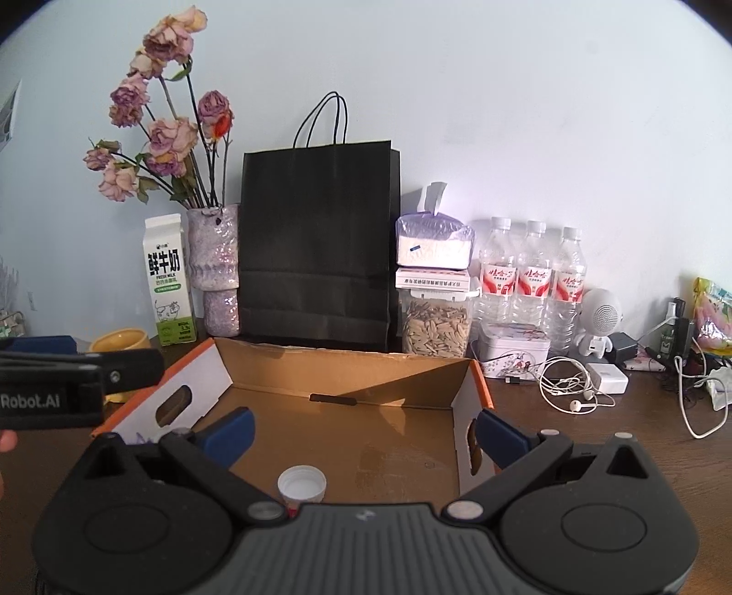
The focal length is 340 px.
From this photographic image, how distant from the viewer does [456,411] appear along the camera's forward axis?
1.214 feet

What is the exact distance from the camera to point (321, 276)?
0.513m

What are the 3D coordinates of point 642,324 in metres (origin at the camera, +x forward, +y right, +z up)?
(0.511, 0.543, 0.011)

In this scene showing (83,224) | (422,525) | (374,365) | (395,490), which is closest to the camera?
(422,525)

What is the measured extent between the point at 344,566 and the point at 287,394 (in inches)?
15.52

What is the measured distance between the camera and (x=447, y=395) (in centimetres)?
39.1

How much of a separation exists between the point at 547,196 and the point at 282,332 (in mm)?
505

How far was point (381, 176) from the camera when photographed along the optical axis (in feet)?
1.414

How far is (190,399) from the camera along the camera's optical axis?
13.68 inches

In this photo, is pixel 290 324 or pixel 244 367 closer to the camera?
pixel 244 367

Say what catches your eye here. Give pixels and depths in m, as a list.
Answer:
- white bottle cap [302, 484]: 0.265 m

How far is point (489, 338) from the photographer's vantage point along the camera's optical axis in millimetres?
462

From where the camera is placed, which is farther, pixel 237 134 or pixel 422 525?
pixel 237 134

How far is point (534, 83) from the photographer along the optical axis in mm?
414

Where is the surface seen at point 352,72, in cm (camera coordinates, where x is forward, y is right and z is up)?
(47.3, -2.6, 45.3)

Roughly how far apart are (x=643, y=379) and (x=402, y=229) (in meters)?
0.487

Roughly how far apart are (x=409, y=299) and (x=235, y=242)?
0.308 meters

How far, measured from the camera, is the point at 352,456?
324 millimetres
